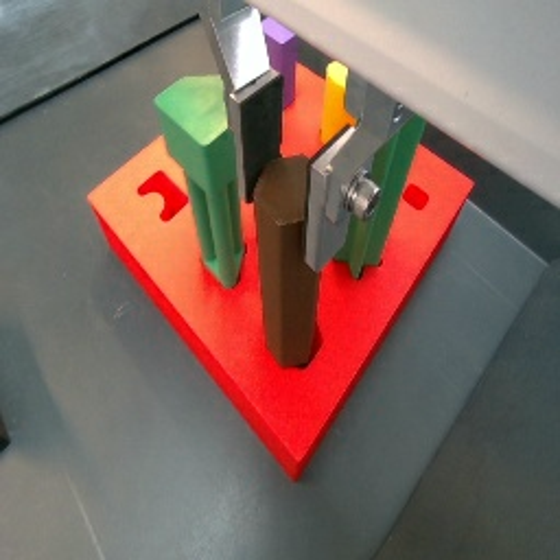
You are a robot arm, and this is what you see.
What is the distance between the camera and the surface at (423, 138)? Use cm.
Approx. 35.0 centimetres.

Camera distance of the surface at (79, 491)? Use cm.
Approx. 23.1 centimetres.

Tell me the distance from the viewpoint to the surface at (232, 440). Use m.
Approx. 0.246 metres.

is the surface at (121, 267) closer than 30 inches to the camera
Yes.

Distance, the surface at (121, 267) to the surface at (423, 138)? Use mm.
Approx. 312 millimetres.

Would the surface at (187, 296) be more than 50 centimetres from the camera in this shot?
No.

